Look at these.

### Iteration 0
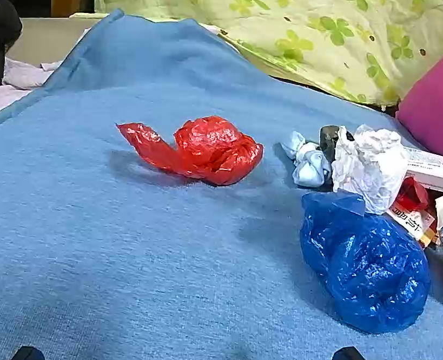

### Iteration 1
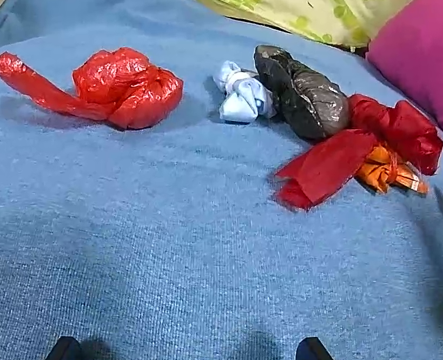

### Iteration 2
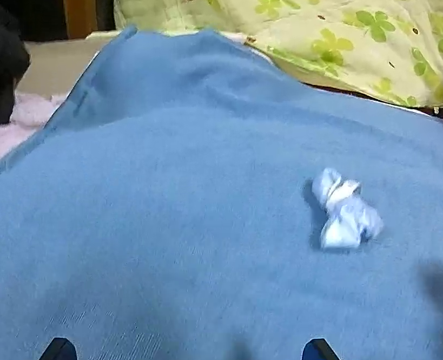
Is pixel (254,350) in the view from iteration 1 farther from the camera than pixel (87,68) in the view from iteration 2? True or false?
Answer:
false
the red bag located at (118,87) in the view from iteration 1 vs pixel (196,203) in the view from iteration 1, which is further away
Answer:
red bag located at (118,87) in the view from iteration 1
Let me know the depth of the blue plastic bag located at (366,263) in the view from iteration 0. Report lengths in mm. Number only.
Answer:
176
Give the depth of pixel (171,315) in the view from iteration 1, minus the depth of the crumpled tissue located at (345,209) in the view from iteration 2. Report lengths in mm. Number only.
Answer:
-97
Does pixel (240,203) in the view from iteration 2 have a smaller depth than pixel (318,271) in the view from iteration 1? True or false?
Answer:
false
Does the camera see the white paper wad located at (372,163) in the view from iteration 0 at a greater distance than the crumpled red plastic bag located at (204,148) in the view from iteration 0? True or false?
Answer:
false
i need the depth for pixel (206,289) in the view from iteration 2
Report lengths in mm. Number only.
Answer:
191
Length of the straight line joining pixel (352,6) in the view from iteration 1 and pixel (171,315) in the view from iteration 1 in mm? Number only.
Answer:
914
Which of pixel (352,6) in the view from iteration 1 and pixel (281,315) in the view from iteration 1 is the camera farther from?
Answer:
pixel (352,6) in the view from iteration 1
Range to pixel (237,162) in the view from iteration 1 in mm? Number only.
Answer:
220
